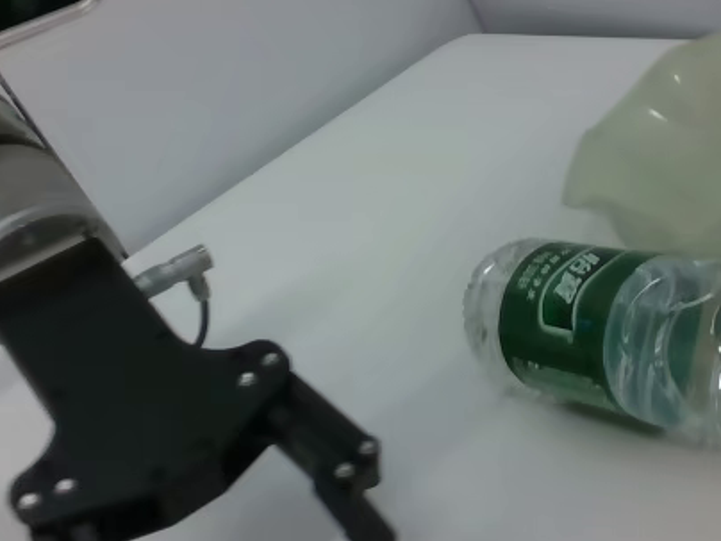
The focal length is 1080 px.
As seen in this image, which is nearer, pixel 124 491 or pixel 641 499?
pixel 124 491

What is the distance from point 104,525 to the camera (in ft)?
0.957

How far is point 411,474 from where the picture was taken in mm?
434

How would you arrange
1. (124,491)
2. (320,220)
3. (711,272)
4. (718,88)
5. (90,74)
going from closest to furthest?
1. (124,491)
2. (711,272)
3. (718,88)
4. (320,220)
5. (90,74)

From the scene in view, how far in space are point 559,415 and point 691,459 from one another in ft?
0.213

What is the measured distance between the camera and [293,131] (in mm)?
927

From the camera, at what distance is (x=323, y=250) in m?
0.672

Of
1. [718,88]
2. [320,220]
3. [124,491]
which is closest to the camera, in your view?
[124,491]

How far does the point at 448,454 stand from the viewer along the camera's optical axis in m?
0.434

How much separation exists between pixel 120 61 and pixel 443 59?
26.0cm

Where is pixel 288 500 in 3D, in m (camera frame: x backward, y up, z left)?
(-0.459, -0.098, 0.031)

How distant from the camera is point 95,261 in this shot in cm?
34.2

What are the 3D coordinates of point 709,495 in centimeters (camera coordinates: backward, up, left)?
(-34.7, -7.2, -11.1)

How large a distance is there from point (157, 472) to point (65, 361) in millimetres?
50

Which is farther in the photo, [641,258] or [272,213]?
[272,213]

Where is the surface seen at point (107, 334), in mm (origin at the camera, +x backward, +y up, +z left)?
(-323, -19, 75)

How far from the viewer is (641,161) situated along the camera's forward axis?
47.8 cm

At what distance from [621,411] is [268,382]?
12.6cm

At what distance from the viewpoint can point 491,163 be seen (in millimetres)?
662

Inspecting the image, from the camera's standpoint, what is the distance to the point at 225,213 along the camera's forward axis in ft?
2.698

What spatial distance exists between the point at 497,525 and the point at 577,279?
9.2cm

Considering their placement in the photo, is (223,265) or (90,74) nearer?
(223,265)

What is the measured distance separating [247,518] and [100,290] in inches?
6.54
